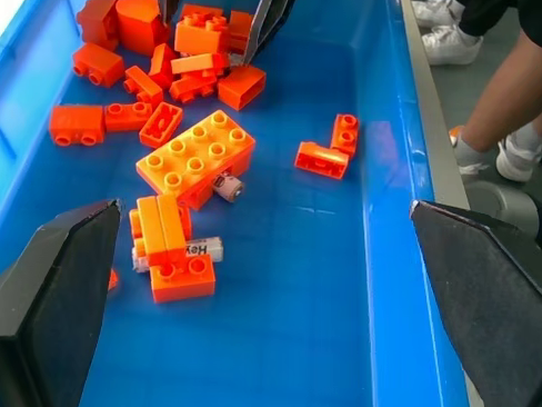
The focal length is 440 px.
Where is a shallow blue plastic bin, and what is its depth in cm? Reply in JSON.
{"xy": [318, 337], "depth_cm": 21.6}
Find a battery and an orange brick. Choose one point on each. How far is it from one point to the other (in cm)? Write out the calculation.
Battery: at (227, 186), depth ≈ 24.6 cm
Orange brick: at (190, 278), depth ≈ 21.1 cm
Difference in the image plane ≈ 4.8 cm
Depth difference = 24.6 − 21.1 = 3.5 cm
Distance = √(difference in the image plane² + depth difference²) = √(4.8² + 3.5²) = 5.9 cm
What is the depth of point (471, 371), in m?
0.076
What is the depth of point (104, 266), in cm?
8.9
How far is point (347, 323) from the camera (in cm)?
22.1
